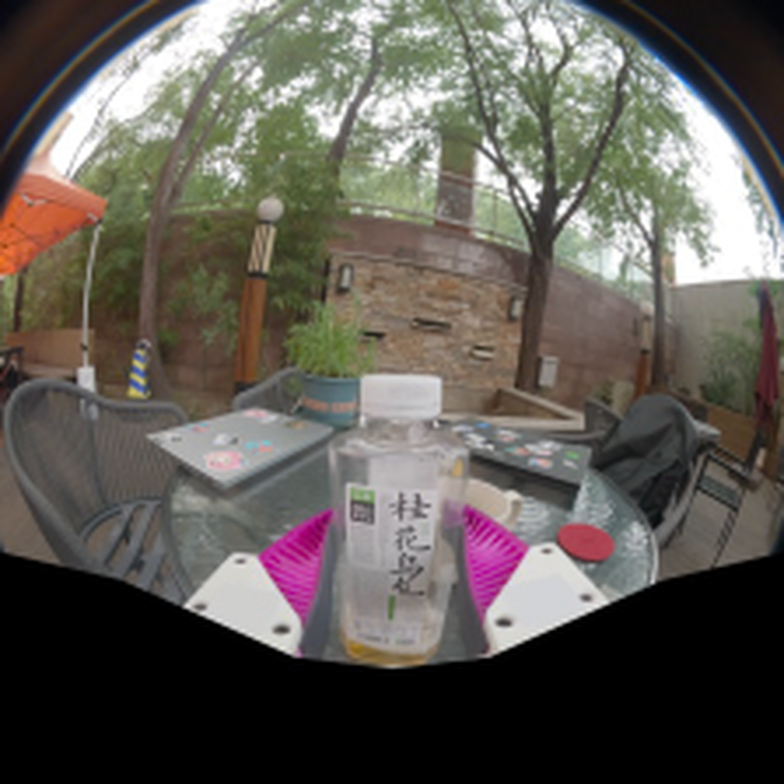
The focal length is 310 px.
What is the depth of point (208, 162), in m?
1.686
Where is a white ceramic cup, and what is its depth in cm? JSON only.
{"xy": [505, 509], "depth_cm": 25.9}
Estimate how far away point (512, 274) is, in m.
3.339
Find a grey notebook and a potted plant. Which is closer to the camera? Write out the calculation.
Grey notebook: at (225, 449), depth ≈ 41.4 cm
Potted plant: at (334, 351), depth ≈ 64.2 cm
Compare the depths: 41.4 < 64.2
Answer: grey notebook
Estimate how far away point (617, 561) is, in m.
0.253
